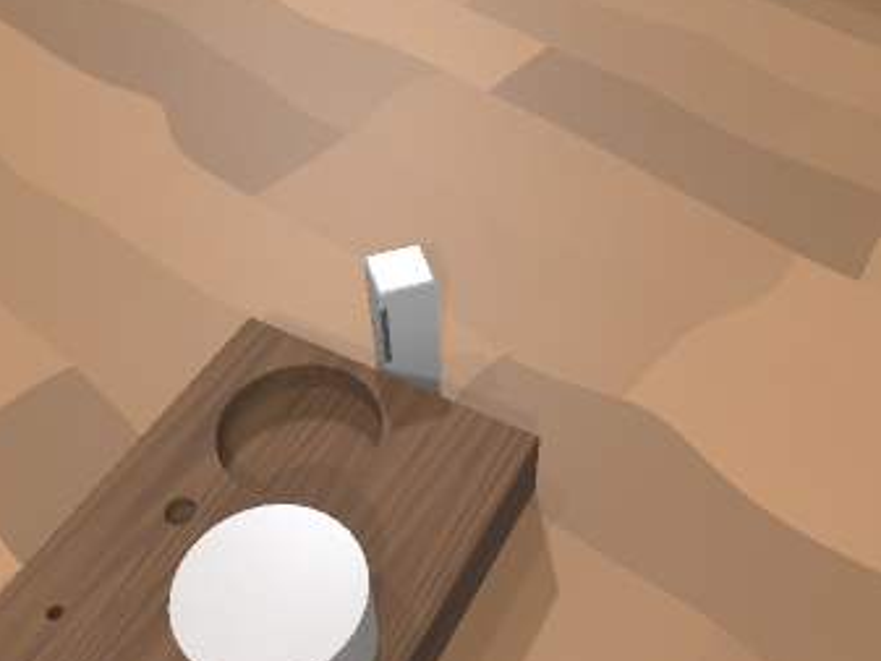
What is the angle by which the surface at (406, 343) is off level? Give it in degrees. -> about 90 degrees
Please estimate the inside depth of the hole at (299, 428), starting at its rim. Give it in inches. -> about 0.4 inches
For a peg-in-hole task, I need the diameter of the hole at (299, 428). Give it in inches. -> about 1.9 inches
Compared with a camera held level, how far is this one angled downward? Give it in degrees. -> about 48 degrees
